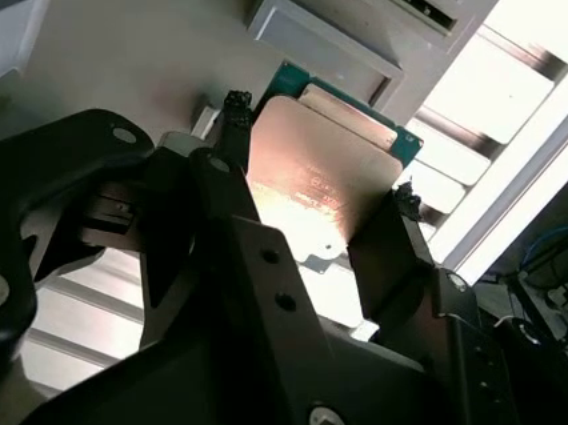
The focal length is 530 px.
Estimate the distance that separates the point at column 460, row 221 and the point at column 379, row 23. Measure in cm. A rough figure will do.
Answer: It's about 10 cm.
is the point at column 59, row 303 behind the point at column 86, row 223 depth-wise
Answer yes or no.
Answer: Yes.
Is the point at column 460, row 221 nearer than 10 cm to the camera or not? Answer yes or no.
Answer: No.
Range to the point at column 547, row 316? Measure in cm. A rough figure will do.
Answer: Estimated at 108 cm.
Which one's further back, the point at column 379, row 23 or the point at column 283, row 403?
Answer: The point at column 379, row 23 is the farther one.
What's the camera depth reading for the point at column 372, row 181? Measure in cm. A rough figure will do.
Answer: Its depth is about 15 cm.
